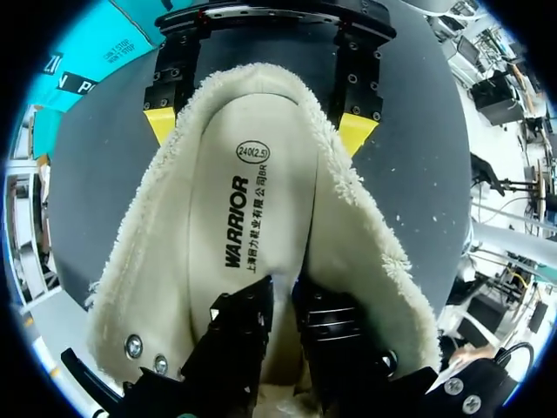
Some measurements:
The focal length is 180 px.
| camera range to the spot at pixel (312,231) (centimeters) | 9 |
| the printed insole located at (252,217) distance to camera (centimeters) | 9 |
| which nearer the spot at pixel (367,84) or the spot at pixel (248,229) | spot at pixel (367,84) |
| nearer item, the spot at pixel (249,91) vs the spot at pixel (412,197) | spot at pixel (249,91) |
